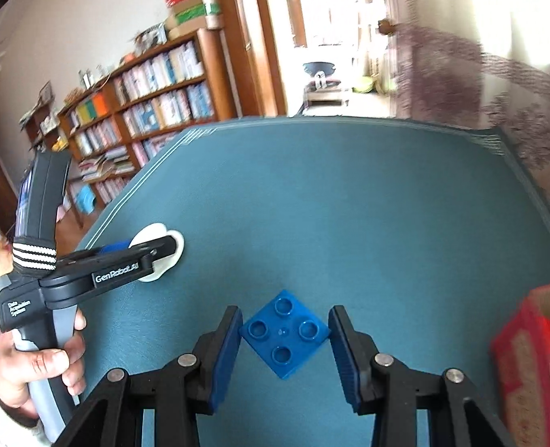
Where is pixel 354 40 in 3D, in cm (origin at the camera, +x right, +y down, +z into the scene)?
(137.6, -338.5, 344.7)

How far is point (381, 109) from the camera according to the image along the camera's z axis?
2.827m

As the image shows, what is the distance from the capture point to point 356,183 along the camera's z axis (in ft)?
1.011

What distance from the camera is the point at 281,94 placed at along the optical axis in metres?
2.239

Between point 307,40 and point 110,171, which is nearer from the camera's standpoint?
point 110,171

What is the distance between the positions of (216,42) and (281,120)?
3.224 ft

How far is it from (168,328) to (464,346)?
0.262m

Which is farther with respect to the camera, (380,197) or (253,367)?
(380,197)

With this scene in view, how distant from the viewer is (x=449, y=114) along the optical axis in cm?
41.3

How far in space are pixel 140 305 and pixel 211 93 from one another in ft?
3.946

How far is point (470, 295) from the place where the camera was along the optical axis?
0.550ft

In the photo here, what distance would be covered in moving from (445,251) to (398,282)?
6.9 centimetres

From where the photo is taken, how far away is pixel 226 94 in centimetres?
123.6

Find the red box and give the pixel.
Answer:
(532, 382)

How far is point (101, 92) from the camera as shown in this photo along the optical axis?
4.147ft

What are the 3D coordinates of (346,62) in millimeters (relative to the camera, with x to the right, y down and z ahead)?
(1148, -2760, 3435)

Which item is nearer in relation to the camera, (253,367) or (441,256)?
(253,367)

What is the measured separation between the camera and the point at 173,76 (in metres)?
1.152

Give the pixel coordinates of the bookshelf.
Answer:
[148, 94]
